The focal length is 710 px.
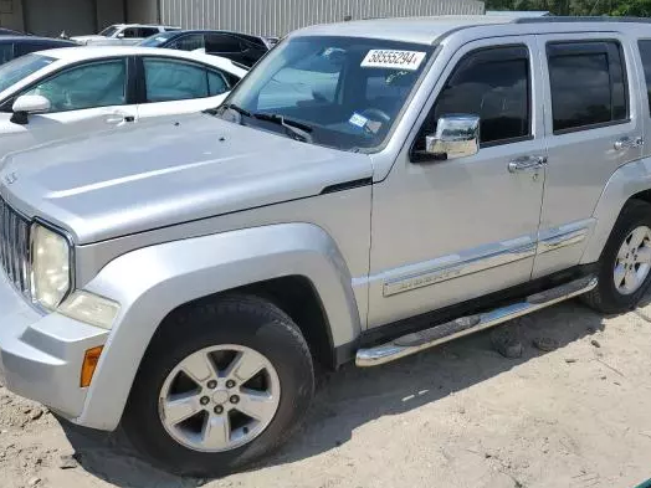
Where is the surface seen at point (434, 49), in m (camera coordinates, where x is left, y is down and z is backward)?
(-0.54, -0.98, -3.53)

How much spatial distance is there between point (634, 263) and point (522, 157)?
68.4 inches

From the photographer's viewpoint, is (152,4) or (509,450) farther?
(152,4)

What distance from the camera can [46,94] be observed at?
6163 millimetres

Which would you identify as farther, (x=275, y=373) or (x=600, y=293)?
(x=600, y=293)

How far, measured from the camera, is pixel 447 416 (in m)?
3.67

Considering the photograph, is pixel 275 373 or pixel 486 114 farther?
pixel 486 114

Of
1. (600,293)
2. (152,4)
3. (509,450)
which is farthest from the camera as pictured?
(152,4)

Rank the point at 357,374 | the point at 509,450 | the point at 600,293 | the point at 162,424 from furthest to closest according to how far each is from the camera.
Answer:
the point at 600,293 → the point at 357,374 → the point at 509,450 → the point at 162,424

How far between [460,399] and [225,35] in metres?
15.6

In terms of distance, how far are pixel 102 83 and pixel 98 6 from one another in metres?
27.2

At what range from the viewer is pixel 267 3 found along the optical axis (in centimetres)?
3008

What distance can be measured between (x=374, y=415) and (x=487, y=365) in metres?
0.94

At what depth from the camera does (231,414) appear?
3.11 m

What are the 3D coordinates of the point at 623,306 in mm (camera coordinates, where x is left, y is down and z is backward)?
(-2094, 437, -4966)

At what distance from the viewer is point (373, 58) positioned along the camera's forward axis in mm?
3698

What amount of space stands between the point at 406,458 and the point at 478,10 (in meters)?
35.3

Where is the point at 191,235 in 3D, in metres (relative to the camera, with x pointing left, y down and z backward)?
(0.53, -0.03, -2.80)

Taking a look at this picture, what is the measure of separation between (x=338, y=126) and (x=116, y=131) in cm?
126

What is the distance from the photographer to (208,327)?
2826 mm

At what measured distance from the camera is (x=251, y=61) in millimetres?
17743

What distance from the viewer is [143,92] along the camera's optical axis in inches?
257

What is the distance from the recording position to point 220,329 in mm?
2854
